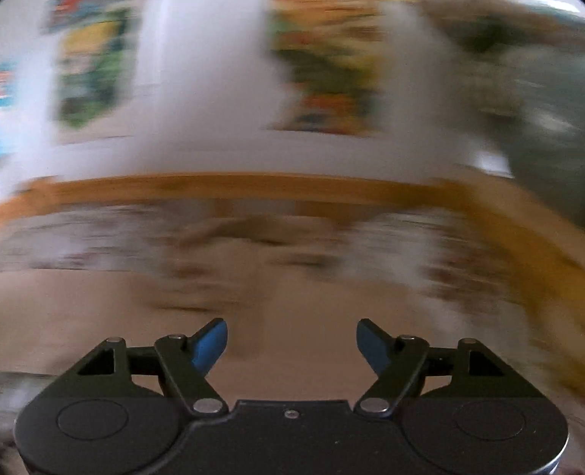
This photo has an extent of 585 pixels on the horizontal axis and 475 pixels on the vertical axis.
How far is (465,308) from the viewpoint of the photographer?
37.0cm

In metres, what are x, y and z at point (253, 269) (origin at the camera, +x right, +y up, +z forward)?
(-0.061, -0.050, 0.437)

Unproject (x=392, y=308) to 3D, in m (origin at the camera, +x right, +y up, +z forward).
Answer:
(0.153, -0.107, 0.404)

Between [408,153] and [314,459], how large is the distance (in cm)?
68.7

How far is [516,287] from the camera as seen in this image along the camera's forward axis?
1.248 feet

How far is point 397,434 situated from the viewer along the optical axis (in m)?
0.042

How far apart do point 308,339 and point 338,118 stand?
0.463 meters

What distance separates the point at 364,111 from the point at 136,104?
0.523m

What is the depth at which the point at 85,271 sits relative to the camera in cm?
42.3

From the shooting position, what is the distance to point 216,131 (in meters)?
0.582

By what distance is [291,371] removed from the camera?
35.0 centimetres

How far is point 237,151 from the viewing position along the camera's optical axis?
0.602 m

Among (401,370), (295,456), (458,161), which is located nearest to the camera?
(295,456)

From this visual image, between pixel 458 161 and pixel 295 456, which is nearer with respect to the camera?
pixel 295 456

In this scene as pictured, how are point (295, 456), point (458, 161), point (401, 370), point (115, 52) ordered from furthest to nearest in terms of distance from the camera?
point (458, 161), point (115, 52), point (401, 370), point (295, 456)

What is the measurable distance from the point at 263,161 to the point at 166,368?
585mm

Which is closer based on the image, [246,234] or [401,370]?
[401,370]

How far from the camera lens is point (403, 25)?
0.492 metres

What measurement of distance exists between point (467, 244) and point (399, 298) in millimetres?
174

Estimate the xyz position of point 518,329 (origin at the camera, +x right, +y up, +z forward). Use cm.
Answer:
(35.8, -13.7, 32.4)

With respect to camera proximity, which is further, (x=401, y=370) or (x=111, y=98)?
(x=111, y=98)

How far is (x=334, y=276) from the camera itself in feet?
1.546

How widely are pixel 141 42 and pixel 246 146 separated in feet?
1.251
